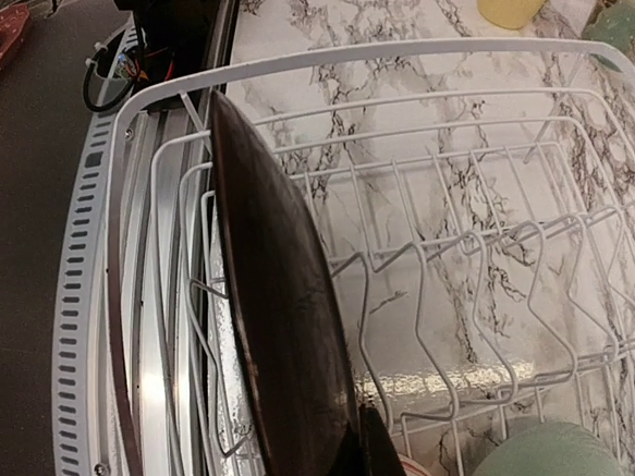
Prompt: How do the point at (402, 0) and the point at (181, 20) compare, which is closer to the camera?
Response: The point at (181, 20)

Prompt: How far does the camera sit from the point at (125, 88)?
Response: About 11.6 in

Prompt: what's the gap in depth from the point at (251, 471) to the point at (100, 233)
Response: About 2.3 in

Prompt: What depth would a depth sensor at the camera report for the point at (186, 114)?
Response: About 11.8 in

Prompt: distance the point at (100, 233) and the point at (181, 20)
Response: About 8.0 in

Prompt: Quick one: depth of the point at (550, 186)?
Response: About 10.3 in

